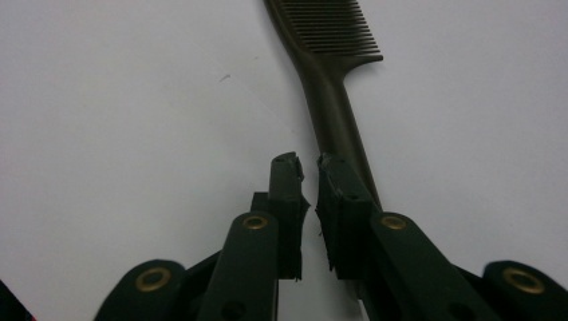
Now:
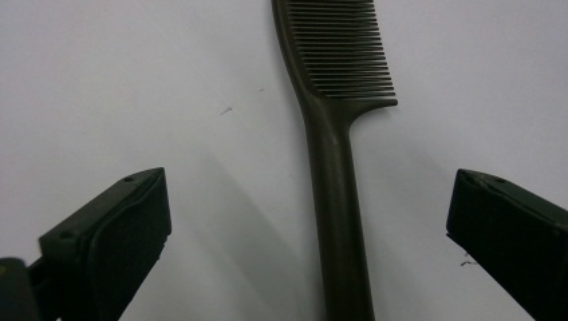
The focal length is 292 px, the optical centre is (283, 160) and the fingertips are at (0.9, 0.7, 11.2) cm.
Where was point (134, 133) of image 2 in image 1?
[136, 102]
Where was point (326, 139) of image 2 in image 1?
[322, 87]
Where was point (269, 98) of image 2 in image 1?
[264, 64]
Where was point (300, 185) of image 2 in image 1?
[303, 138]
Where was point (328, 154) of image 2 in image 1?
[325, 98]
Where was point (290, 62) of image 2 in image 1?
[281, 28]
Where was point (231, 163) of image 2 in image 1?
[234, 123]
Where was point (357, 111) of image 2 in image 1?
[348, 65]
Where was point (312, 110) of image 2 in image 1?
[306, 64]
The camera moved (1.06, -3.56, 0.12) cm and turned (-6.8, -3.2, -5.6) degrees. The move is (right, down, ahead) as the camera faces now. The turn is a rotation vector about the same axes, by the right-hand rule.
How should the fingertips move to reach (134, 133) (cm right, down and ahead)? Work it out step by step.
Match in image 1: (136, 102)
Lens distortion: small
Without the rotation = (136, 102) rotated by (6.8, 3.2, 5.6) degrees = (159, 53)
Disparity in y = 53 - 133 = -80 px
Pixels from centre = 53 - 160 = -107 px
Depth = (focal length * move down - pixels from centre * move ahead) / disparity = (292 * (-3.56) - (-107) * 0.12) / (-80) = (-1039.52 - (-12.84)) / (-80) = -1026.68 / (-80) = 12.8 cm
Right of the camera = (x - centre x) * depth / focal length = (134 - 283) * 12.8 / 292 = -6.5 cm
Down from the camera = (y - centre y) * depth / focal length = (133 - 160) * 12.8 / 292 = -1.2 cm
Offset = (right, down, depth) - fingertips = (-6.5, -1.2, 12.8) - (0.9, 0.7, 11.2) = (-7.4, -1.9, 1.6) cm
If I closed now, would that point be between the fingertips? no
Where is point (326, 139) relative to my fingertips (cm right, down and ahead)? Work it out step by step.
Match in image 1: (322, 87)
Lens distortion: small
Without the rotation = (322, 87) rotated by (6.8, 3.2, 5.6) degrees = (350, 53)
Disparity in y = 53 - 139 = -86 px
Pixels from centre = 53 - 160 = -107 px
Depth = (focal length * move down - pixels from centre * move ahead) / disparity = (292 * (-3.56) - (-107) * 0.12) / (-86) = (-1039.52 - (-12.84)) / (-86) = -1026.68 / (-86) = 11.9 cm
Right of the camera = (x - centre x) * depth / focal length = (326 - 283) * 11.9 / 292 = 1.8 cm
Down from the camera = (y - centre y) * depth / focal length = (139 - 160) * 11.9 / 292 = -0.9 cm
Offset = (right, down, depth) - fingertips = (1.8, -0.9, 11.9) - (0.9, 0.7, 11.2) = (0.9, -1.6, 0.7) cm
If I closed now, would that point be between the fingertips? maybe
